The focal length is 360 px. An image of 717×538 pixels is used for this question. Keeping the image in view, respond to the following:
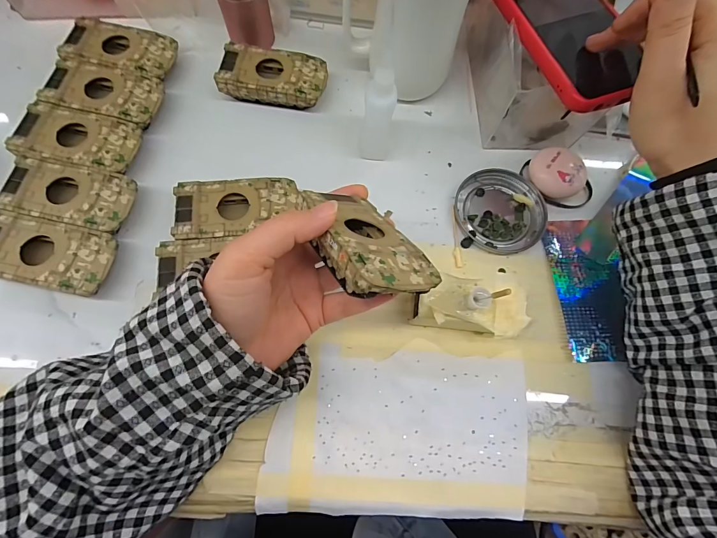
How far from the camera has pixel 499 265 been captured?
304mm

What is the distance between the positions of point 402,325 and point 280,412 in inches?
4.39

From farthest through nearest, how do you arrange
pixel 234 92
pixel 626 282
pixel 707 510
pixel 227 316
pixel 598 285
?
pixel 234 92
pixel 598 285
pixel 626 282
pixel 707 510
pixel 227 316

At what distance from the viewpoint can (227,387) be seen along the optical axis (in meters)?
0.16

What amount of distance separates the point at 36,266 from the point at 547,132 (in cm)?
43.1

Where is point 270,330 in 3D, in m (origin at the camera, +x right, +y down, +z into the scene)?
(-0.051, 0.036, 0.208)

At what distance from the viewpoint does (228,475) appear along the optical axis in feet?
0.80

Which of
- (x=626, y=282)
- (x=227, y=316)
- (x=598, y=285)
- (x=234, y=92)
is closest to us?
(x=227, y=316)

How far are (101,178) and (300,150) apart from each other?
0.16m

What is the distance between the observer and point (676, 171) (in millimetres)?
224

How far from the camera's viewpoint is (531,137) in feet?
1.10

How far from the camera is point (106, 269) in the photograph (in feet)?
0.89

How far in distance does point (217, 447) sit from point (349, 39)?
0.35 m

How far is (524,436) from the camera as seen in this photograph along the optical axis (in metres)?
0.26

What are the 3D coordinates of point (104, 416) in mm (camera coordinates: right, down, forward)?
(-111, 64, 156)

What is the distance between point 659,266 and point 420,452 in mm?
201

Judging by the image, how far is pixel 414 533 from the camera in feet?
1.25

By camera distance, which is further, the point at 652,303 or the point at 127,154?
the point at 127,154

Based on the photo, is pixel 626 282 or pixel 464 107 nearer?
pixel 626 282

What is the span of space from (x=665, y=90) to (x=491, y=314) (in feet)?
0.56

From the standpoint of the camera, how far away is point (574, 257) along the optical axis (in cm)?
30.5

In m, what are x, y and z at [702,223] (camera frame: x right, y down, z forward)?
(0.199, -0.026, 0.208)
